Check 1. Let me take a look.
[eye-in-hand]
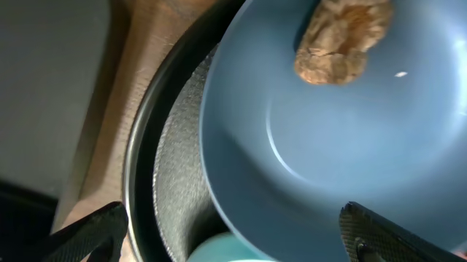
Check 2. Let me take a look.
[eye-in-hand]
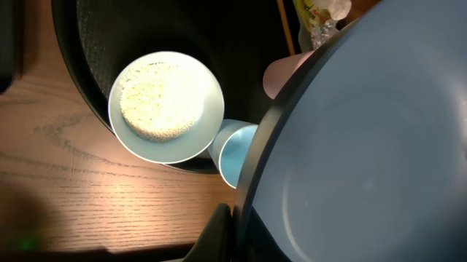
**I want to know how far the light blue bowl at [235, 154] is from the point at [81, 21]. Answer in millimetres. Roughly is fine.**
About 219 mm

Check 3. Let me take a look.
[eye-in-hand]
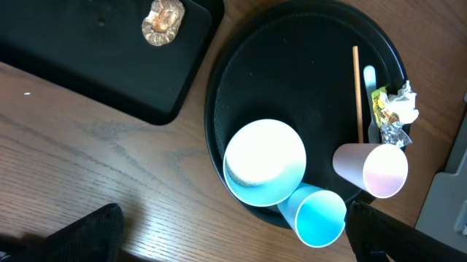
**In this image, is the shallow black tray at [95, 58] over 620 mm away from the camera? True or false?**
False

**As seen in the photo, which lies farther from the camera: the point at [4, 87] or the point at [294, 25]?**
The point at [294, 25]

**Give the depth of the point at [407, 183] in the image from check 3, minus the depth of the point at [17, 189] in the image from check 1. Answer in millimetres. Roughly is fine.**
275 mm

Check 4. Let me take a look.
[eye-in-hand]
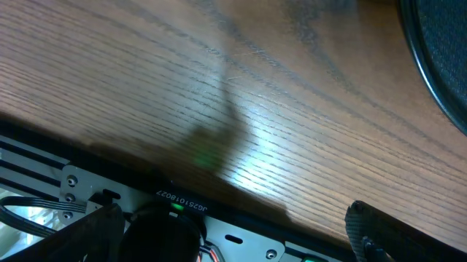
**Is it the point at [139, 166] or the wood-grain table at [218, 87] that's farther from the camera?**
The point at [139, 166]

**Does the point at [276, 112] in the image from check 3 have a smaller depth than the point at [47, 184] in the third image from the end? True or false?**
False

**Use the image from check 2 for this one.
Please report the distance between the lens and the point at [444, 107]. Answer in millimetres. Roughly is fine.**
About 134 mm

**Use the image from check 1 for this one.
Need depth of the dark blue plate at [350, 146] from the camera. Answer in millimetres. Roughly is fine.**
About 174 mm

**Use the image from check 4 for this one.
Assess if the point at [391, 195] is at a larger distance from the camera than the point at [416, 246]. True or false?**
True

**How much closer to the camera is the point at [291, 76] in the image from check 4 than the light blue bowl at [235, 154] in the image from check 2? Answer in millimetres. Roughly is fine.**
123 mm

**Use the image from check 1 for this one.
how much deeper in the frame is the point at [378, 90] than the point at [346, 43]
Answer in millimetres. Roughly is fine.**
About 33 mm

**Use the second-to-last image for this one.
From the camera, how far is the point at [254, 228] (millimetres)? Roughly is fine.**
About 379 mm

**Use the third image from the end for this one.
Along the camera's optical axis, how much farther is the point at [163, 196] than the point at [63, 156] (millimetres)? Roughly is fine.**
About 62 mm

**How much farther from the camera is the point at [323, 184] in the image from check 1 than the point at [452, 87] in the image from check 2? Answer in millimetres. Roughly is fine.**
57 mm

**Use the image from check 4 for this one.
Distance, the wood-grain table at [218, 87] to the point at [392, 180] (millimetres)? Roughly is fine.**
About 166 mm

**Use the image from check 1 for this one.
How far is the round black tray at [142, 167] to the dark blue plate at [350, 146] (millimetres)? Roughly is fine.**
About 151 mm

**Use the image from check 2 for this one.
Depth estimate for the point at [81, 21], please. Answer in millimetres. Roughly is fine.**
About 237 mm

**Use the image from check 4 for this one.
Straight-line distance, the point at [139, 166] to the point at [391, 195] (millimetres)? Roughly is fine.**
About 226 mm

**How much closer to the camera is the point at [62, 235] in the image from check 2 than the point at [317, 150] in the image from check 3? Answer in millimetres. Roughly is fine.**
107 mm

